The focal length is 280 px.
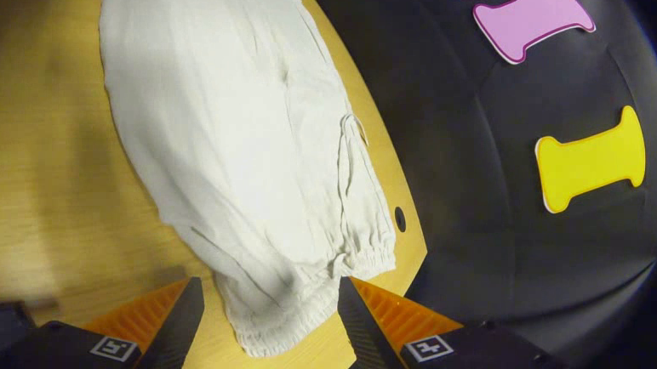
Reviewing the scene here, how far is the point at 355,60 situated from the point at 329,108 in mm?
340

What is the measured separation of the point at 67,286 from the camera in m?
0.084

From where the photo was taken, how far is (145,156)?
142 mm

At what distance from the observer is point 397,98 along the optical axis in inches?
23.39

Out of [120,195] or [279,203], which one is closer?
[120,195]

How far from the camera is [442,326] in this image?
0.091m

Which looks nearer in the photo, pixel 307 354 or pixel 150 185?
pixel 150 185

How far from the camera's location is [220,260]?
162mm

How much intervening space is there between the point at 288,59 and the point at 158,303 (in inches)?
14.39

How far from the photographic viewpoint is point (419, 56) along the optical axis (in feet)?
1.682

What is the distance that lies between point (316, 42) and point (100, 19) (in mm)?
422

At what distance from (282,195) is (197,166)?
93 millimetres

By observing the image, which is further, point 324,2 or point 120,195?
point 324,2

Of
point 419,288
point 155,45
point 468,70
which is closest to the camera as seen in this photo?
point 155,45

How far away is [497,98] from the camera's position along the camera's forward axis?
430mm

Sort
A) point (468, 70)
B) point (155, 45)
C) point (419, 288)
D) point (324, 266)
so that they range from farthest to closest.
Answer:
point (419, 288), point (468, 70), point (324, 266), point (155, 45)

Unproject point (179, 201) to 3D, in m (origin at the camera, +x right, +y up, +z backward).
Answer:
(-0.092, -0.014, -0.152)

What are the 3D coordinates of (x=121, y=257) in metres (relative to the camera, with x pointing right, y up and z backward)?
(-0.116, -0.052, -0.119)

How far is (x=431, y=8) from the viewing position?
1.453ft

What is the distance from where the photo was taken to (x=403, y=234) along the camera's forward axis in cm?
51.7

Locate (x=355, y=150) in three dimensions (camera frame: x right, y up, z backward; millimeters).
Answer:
(43, 60, -421)

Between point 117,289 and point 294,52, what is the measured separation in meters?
0.410
